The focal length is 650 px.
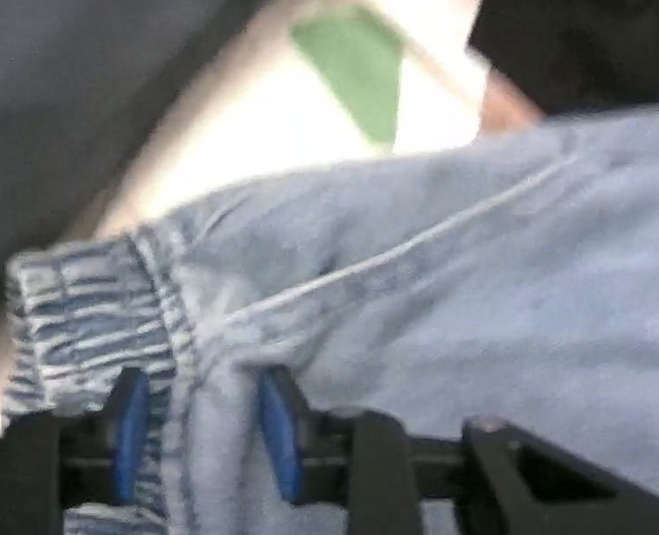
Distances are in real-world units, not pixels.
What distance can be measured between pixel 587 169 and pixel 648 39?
64 mm

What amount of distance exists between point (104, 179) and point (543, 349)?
145mm

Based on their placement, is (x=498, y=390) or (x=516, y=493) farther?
(x=498, y=390)

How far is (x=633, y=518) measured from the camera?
0.071 m

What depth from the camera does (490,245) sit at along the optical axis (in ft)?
0.601

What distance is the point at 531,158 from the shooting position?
0.184 meters

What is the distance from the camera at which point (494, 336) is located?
17.7 cm

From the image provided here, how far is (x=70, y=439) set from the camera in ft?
0.303

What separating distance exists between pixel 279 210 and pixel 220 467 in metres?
0.071

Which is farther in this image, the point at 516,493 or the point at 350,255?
the point at 350,255

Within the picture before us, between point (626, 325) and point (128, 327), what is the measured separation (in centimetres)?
14.1

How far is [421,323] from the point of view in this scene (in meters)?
0.178

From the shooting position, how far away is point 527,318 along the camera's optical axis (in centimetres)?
17.9

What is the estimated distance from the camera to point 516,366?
0.569ft

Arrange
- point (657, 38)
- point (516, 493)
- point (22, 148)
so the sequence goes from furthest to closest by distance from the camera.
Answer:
point (657, 38), point (22, 148), point (516, 493)

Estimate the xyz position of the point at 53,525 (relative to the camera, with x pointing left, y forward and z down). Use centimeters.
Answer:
(3.0, 6.6, 3.1)

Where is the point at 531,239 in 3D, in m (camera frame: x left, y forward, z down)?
(-0.060, 0.183, -0.007)

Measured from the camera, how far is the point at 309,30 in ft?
0.733

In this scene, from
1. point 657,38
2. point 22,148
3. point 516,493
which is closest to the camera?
point 516,493

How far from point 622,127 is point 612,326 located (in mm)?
62

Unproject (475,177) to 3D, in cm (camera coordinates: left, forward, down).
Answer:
(-4.2, 18.2, -2.5)

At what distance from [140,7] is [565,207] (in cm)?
13.5
